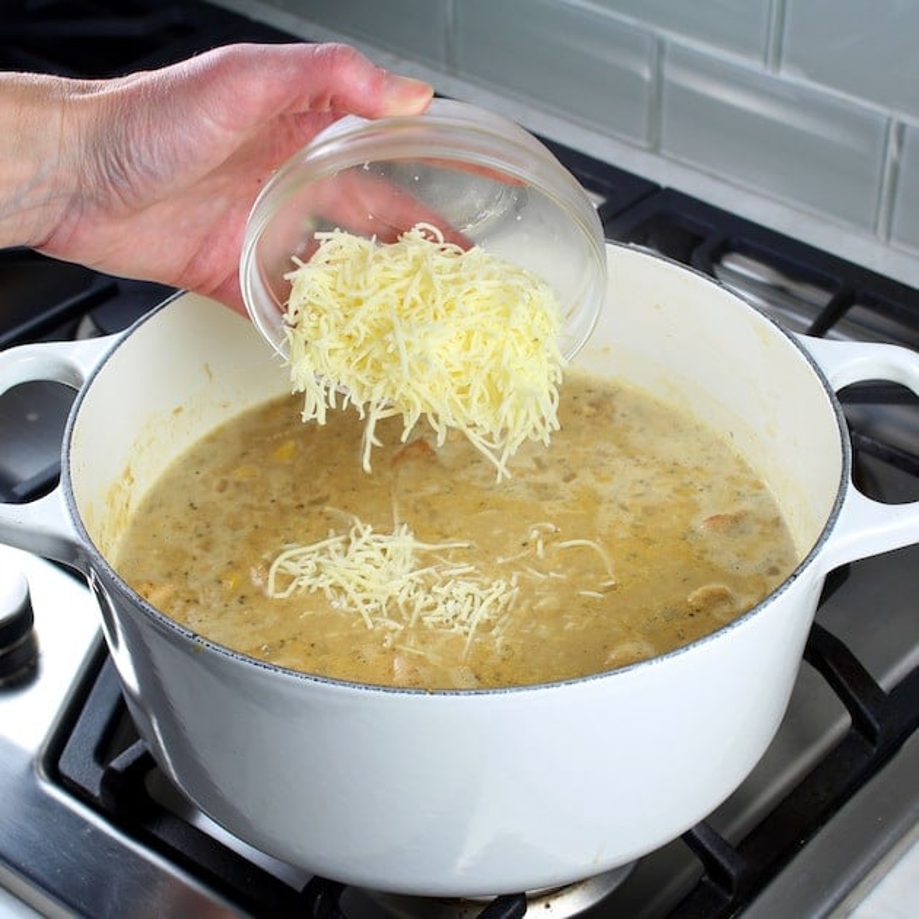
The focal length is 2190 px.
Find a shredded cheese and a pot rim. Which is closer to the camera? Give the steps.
Shredded cheese: at (415, 578), depth ≈ 70.8 cm
Pot rim: at (377, 689), depth ≈ 56.3 cm
Comparison: 56.3 < 70.8
Closer to the camera: pot rim
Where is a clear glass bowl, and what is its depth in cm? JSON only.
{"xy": [432, 190], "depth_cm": 73.8}
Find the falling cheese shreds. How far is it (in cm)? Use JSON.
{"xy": [425, 340], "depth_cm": 70.8}
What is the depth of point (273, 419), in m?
0.814
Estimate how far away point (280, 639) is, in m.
0.697
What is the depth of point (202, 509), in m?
0.771
